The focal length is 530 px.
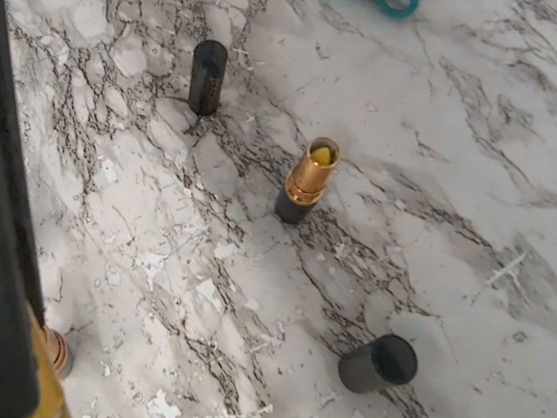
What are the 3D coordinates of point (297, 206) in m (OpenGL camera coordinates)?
(0.007, 0.002, -0.294)

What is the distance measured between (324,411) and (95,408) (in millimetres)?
113

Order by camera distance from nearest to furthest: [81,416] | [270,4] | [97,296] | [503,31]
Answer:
[81,416] → [97,296] → [270,4] → [503,31]

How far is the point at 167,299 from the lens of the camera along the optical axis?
0.282m

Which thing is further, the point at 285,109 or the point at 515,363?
the point at 285,109

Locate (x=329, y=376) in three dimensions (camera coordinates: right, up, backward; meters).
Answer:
(0.021, -0.078, -0.289)

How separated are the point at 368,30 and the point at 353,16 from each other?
1.4cm

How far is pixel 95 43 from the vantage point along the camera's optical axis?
1.079 ft

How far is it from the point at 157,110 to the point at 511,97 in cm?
22.6

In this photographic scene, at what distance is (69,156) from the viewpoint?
0.973 ft

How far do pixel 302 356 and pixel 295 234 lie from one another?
0.204 ft

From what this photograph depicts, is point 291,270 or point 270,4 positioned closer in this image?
point 291,270

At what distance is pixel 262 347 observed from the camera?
28.6cm

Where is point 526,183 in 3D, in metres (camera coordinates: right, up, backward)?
(0.139, 0.016, -0.360)

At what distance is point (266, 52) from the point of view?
35.5 cm

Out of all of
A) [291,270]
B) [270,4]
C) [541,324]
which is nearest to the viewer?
[291,270]

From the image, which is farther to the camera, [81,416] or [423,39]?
[423,39]

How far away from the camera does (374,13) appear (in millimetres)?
387

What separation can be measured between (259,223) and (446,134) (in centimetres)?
13.2

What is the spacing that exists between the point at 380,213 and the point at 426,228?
0.026 metres

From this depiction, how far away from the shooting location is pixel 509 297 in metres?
0.329

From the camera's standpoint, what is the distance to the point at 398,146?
0.350m

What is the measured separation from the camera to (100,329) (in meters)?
0.267
